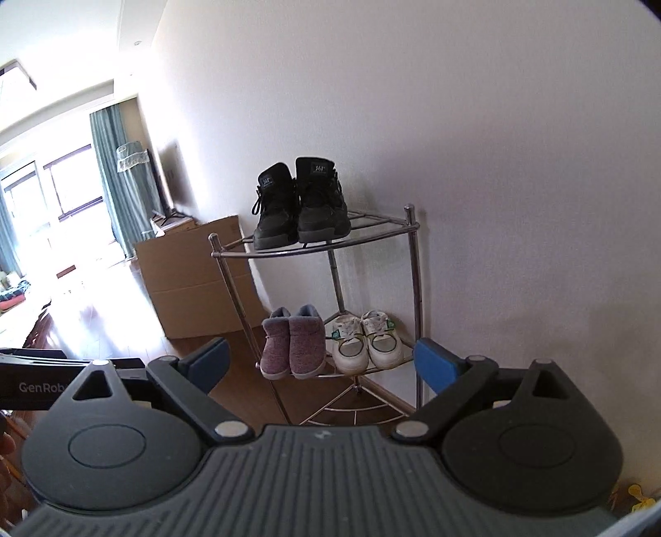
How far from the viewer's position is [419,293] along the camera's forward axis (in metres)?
0.745

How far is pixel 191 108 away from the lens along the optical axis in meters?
1.692

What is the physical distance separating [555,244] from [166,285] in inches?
77.63

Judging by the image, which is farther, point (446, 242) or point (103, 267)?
point (103, 267)

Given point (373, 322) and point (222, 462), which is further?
point (373, 322)

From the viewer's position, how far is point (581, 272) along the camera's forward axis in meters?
0.420

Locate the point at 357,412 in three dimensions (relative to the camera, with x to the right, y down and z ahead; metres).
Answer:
(0.139, 0.603, 1.157)

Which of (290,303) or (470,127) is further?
(290,303)

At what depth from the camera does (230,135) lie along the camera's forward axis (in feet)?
4.502

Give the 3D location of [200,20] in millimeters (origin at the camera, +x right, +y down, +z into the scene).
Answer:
(-658, -1311, 1181)

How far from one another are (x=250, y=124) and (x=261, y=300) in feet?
3.609

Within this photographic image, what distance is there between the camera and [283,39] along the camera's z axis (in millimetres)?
803

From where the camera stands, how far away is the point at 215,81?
4.218 feet

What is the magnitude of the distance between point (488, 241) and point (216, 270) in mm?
1537

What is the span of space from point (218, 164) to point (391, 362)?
1415mm

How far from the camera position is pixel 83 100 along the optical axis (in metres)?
2.677

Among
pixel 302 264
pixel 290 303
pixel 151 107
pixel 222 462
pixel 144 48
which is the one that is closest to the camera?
pixel 222 462

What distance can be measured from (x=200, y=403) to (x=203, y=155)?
2018 millimetres

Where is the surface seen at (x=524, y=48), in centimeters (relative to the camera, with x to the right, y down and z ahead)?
(34.1, -36.7, 34.4)

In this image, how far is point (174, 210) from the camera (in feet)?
10.196

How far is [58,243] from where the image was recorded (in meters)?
3.164

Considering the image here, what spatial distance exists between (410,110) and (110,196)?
4.084 metres

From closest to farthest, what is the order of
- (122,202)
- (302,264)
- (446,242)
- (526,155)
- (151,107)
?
(526,155)
(446,242)
(302,264)
(151,107)
(122,202)
